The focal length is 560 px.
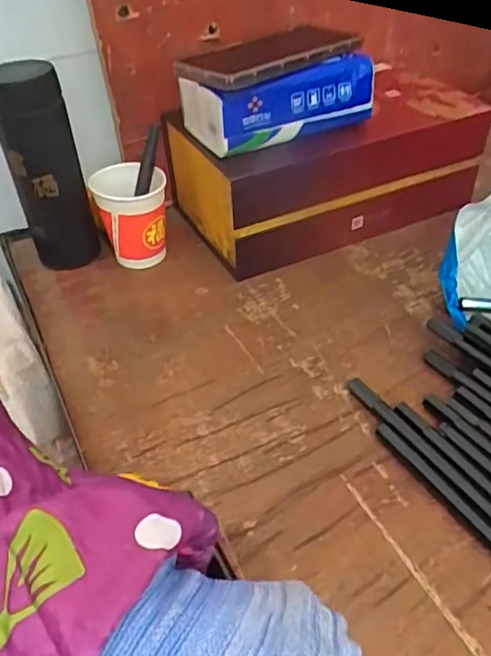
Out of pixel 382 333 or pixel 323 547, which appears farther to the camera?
pixel 382 333

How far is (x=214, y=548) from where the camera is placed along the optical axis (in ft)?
0.850

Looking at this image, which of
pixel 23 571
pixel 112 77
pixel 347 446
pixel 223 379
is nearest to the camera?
pixel 23 571

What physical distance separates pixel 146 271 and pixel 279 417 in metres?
0.234

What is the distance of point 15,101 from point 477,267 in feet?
1.459

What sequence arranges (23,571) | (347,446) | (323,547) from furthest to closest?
(347,446) → (323,547) → (23,571)

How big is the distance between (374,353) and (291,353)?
0.070 meters

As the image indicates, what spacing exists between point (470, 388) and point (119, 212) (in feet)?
1.135

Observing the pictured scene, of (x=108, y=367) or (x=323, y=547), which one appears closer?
(x=323, y=547)

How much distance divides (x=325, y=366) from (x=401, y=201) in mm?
230

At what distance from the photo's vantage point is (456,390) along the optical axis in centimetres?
42.4

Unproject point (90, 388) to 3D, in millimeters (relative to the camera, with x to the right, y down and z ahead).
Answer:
(-124, 49, 447)

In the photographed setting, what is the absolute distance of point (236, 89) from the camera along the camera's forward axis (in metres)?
0.459

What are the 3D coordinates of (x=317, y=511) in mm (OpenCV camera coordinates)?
(47, 120, 363)

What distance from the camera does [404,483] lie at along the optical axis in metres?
0.377

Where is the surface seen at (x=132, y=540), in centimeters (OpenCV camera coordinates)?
(-3.9, 7.3, 19.1)

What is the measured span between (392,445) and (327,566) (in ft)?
0.334

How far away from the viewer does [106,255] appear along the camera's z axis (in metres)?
0.591

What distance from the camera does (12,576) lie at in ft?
0.617

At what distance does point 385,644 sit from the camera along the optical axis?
0.301m

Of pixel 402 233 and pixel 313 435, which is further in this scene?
pixel 402 233

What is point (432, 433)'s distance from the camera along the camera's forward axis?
15.63 inches

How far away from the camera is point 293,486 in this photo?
37.8 centimetres
